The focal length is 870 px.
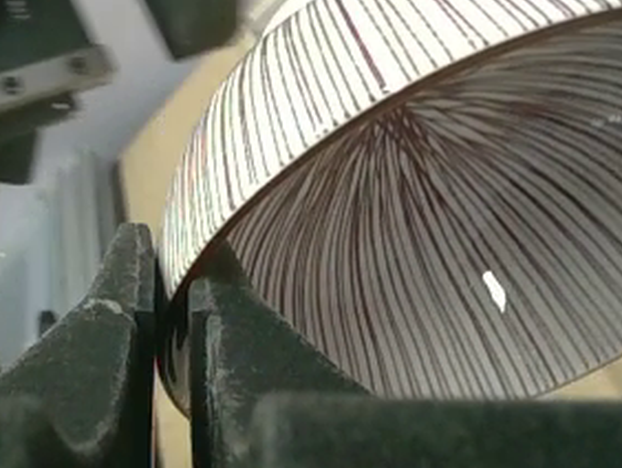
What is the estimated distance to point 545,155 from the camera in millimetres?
175

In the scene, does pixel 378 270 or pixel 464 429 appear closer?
pixel 464 429

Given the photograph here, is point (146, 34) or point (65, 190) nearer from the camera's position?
point (146, 34)

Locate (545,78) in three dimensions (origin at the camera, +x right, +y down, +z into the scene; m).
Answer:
(0.043, -0.029, 0.165)

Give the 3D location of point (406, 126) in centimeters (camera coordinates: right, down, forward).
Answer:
(1.9, -2.1, 17.5)

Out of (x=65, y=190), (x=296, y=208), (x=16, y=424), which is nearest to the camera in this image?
(x=16, y=424)

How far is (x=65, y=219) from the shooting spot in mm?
703

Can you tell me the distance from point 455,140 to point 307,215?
0.03m

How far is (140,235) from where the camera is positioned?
0.444 feet

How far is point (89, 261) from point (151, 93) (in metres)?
0.15

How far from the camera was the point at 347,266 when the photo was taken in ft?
0.60

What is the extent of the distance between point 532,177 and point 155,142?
532 mm

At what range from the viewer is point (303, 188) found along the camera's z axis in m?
0.17

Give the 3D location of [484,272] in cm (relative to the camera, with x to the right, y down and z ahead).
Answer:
(3.4, 0.7, 18.4)

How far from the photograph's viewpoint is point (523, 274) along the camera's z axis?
0.595ft

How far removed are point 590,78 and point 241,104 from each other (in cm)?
7.5

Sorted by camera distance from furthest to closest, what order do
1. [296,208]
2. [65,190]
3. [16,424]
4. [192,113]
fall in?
[65,190] → [192,113] → [296,208] → [16,424]

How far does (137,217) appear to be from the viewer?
0.65 metres

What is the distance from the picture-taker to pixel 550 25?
101 millimetres

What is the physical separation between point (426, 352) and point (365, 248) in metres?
0.02

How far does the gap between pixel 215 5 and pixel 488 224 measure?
0.08m

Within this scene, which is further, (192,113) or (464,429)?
(192,113)

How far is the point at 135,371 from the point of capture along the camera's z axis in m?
0.09
